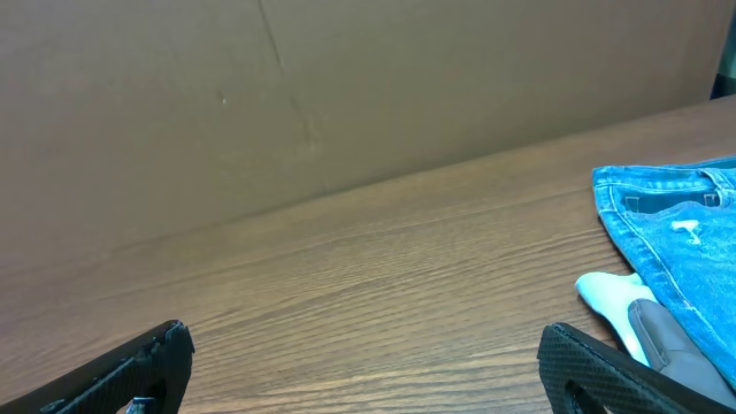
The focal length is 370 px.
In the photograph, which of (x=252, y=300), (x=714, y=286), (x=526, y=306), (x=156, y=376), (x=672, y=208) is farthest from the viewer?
(x=252, y=300)

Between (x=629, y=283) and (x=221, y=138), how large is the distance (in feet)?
1.794

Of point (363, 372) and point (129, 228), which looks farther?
point (129, 228)

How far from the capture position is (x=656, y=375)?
0.065m

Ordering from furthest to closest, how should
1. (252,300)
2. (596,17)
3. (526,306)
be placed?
(596,17), (252,300), (526,306)

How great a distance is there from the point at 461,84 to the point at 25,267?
87.2 centimetres

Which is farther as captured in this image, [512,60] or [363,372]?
[512,60]

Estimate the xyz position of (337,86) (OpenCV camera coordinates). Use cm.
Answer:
(-4.0, -17.4, 54.9)

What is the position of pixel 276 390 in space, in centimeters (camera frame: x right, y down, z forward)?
(-7.4, 15.6, 31.3)

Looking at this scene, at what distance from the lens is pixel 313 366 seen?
0.324 metres

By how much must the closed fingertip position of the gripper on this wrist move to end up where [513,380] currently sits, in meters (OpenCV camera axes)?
(0.106, 0.090, 0.169)

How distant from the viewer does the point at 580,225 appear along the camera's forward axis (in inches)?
15.37

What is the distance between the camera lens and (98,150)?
0.586m

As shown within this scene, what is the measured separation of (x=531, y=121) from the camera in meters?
0.591

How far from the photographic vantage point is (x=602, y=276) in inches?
11.20

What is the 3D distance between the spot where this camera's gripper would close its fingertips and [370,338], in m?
0.254

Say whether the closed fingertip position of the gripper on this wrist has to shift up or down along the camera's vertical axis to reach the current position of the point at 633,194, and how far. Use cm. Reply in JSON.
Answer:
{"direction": "up", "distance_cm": 4.6}

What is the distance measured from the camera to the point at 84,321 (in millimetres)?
499

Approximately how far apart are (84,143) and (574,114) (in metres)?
0.774

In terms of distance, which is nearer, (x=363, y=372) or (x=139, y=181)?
(x=363, y=372)

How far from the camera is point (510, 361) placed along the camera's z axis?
277mm

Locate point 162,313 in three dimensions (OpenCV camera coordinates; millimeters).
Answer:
(-252, 135, 463)

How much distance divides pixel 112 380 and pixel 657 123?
26.97 inches

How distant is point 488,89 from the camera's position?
562 millimetres

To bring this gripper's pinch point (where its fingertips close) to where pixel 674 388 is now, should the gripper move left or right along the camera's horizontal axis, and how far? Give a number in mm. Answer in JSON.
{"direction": "right", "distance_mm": 51}

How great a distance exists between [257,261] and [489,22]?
460 millimetres

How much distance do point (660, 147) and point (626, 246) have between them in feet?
0.831
